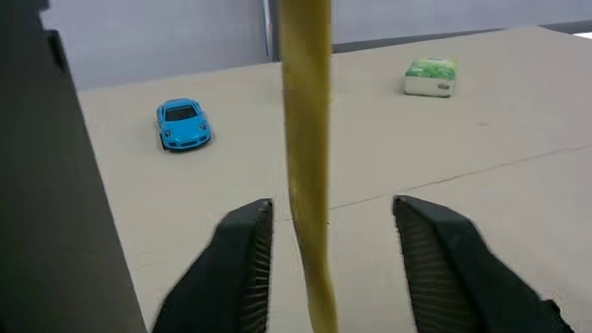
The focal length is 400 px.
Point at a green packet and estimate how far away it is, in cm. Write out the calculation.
Location: (424, 68)
Edge pixels: (410, 66), (457, 70)
Size in the image = sqrt((457 - 410)^2 + (70 - 66)^2) = 47 px
Physical size ≈ 5.5 cm
Depth = focal length * physical size / size in the image = 400 * 5.5 / 47 = 46.8 cm
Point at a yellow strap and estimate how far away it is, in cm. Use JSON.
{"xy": [306, 43], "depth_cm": 6.0}
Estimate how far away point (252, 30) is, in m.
0.807
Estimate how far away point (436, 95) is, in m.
0.458
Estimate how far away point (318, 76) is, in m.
0.062
